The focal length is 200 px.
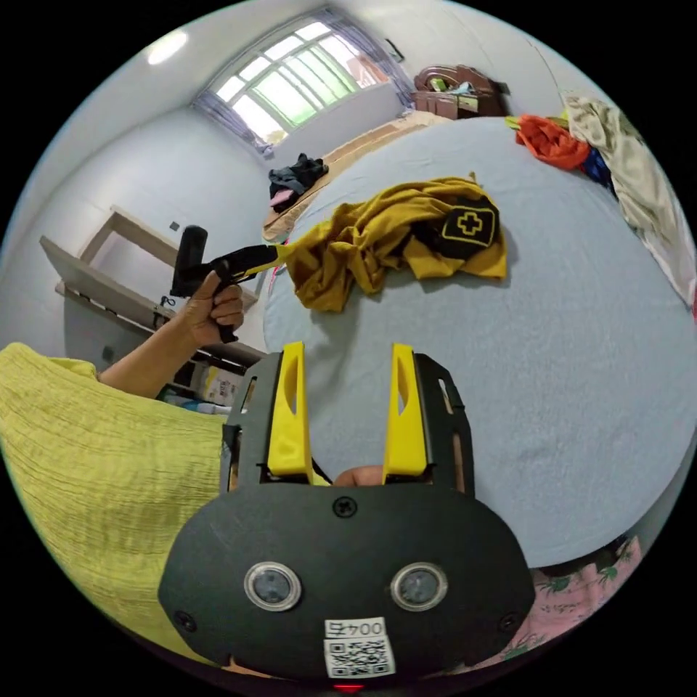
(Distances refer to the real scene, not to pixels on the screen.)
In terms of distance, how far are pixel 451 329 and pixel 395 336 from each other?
0.261ft

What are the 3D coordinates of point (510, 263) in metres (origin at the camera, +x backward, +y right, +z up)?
(-0.221, 0.232, 0.130)

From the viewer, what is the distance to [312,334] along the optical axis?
1.243 feet

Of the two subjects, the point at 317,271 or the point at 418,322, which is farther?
the point at 317,271

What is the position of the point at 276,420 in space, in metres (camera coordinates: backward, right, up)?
(-0.073, -0.028, -0.026)

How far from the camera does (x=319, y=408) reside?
1.028 ft

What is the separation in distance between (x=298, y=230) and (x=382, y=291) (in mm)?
479

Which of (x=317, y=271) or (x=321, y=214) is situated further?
(x=321, y=214)

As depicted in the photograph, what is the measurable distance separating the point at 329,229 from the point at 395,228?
11.4 centimetres

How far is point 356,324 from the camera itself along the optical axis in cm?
33.2

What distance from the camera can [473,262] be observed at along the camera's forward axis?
23.5 centimetres

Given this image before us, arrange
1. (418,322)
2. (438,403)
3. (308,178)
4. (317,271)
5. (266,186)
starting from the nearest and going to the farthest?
1. (438,403)
2. (418,322)
3. (317,271)
4. (308,178)
5. (266,186)

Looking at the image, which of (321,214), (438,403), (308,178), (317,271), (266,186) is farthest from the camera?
(266,186)

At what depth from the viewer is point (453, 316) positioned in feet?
0.817

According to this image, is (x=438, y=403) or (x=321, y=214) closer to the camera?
(x=438, y=403)

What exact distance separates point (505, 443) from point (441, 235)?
276mm

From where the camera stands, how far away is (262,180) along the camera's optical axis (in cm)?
234.3

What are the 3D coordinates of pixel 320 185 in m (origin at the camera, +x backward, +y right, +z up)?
(-1.465, -0.272, 1.532)

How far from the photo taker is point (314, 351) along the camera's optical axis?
360 mm

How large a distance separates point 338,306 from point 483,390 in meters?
0.261

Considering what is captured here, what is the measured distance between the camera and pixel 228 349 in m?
1.328

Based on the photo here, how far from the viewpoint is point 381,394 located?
0.880 ft

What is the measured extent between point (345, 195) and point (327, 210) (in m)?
0.077
